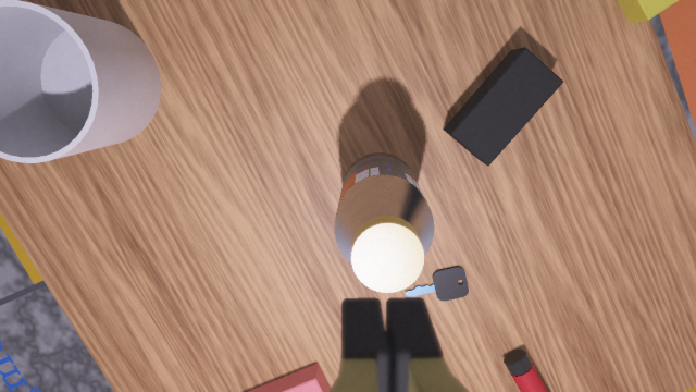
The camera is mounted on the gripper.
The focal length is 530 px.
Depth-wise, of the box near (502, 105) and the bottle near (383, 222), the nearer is the bottle.
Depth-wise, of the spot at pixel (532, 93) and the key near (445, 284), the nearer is the spot at pixel (532, 93).
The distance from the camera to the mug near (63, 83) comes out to 349 mm.
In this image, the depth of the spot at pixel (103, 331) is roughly 391 mm.
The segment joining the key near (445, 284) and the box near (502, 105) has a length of 131 mm.
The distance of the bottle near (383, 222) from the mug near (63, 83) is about 255 mm.
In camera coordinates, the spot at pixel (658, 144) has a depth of 349 mm.
